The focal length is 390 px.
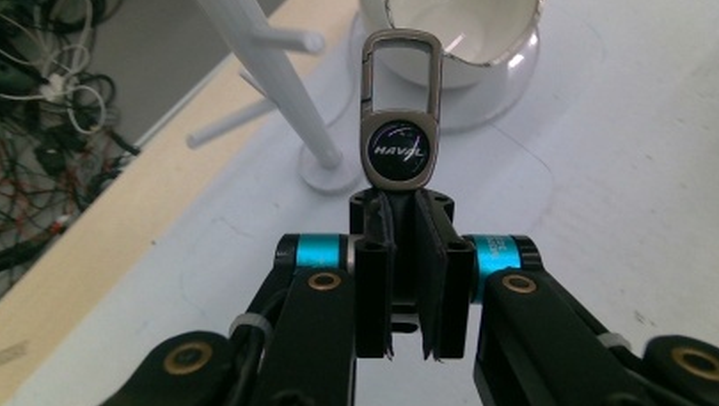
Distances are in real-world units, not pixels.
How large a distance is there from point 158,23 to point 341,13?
1103 millimetres

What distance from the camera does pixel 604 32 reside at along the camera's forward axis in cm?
33.9

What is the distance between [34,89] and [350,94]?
4.215ft

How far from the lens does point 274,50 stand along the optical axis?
0.598ft

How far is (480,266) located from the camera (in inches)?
3.28

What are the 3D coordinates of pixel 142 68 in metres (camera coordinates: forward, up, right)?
(1.169, 0.412, -0.661)

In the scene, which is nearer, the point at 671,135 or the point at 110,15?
the point at 671,135

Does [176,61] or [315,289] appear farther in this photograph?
[176,61]

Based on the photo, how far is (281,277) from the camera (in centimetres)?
8.4

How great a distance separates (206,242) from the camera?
1.115ft

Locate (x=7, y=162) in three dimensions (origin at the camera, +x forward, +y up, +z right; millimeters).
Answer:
(1163, 124, -1065)

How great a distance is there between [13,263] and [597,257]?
140.0 cm

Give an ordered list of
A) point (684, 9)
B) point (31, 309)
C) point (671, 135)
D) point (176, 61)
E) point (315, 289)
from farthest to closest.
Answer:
point (176, 61)
point (31, 309)
point (684, 9)
point (671, 135)
point (315, 289)

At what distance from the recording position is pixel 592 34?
340 millimetres

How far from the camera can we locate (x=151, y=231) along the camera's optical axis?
353 mm

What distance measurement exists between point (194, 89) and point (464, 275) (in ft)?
4.01

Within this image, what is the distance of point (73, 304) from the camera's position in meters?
0.35

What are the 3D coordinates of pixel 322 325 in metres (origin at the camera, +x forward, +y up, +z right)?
(0.062, -0.020, -0.006)

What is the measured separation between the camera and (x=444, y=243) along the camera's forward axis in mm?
83

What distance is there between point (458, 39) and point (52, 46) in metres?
1.40

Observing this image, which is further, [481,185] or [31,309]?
[31,309]

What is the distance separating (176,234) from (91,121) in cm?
105.8

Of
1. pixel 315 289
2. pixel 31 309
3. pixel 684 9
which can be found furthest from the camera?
pixel 31 309
